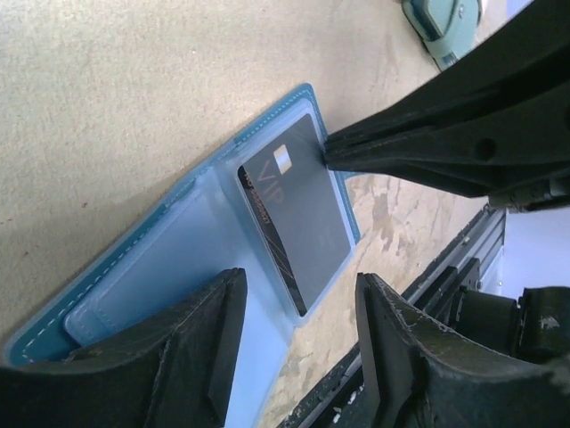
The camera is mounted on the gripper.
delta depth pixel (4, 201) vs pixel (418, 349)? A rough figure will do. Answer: Approximately 34 mm
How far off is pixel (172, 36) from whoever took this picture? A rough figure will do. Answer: Approximately 136 mm
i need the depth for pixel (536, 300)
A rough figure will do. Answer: Approximately 368 mm
